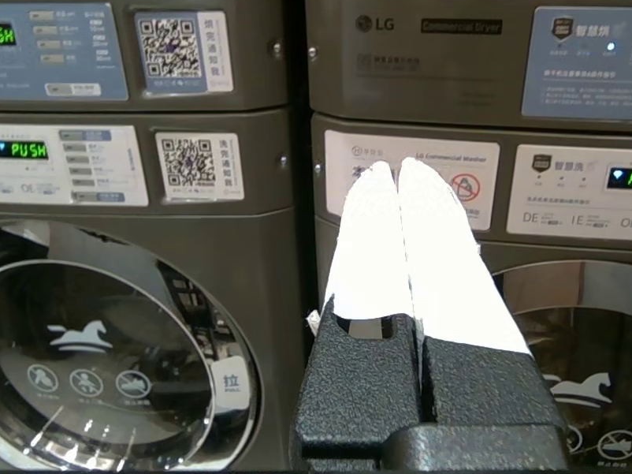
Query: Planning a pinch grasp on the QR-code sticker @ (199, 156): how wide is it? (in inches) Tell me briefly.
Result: The QR-code sticker @ (199, 156) measures 3.8 inches across.
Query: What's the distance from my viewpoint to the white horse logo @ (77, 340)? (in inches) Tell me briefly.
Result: The camera sees the white horse logo @ (77, 340) at a depth of 30.3 inches.
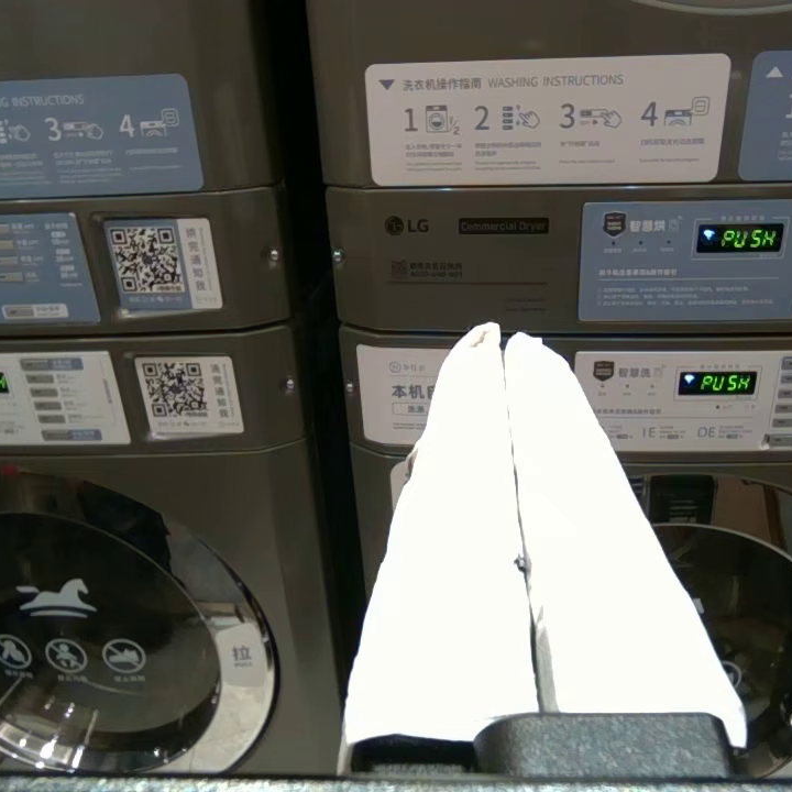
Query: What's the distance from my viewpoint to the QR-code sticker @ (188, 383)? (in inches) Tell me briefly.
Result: The camera sees the QR-code sticker @ (188, 383) at a depth of 28.4 inches.
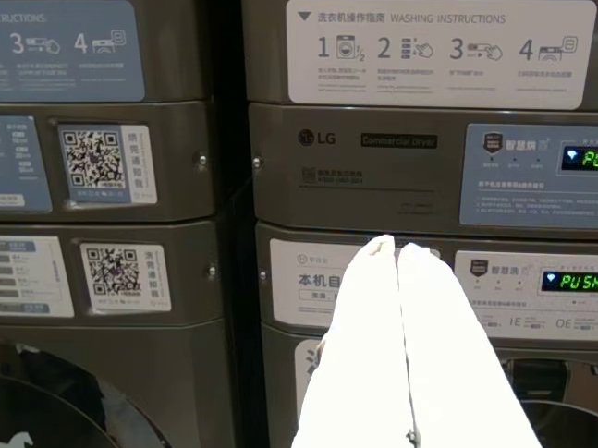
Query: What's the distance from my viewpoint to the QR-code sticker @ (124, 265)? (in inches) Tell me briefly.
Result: The camera sees the QR-code sticker @ (124, 265) at a depth of 27.9 inches.
